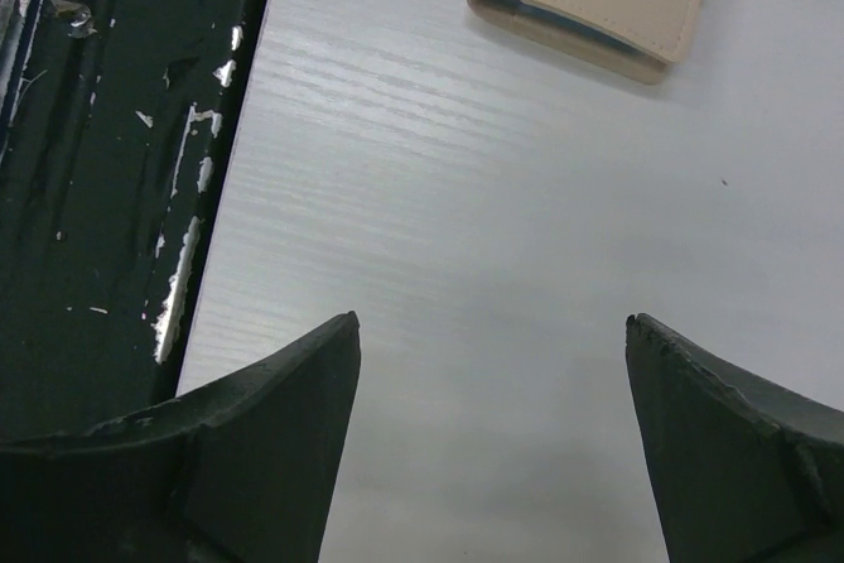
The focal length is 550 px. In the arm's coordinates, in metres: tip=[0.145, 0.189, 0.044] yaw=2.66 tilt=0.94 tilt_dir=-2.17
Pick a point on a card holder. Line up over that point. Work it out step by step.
Card holder: at (608, 8)
Going straight down, the gripper lands at: (473, 315)
Error right in the image ~ 0.041 m
Error up in the image ~ 0.100 m
Image right, in the arm's axes = (cos(yaw), sin(yaw)) = (cos(2.66), sin(2.66)) = (-0.886, 0.463)
Image up, in the arm's axes = (-sin(yaw), cos(yaw)) = (-0.463, -0.886)
Move = error right * image right + error up * image up = 0.041 * (-0.886, 0.463) + 0.100 * (-0.463, -0.886) = (-0.083, -0.070) m
Goal = tip + move = (0.145, 0.189) + (-0.083, -0.070) = (0.062, 0.119) m
Distance to move = sqrt((-0.083)**2 + (-0.070)**2) = 0.109 m
Lined up before moving (within 0.02 m)? 0.109 >= 0.02, so no
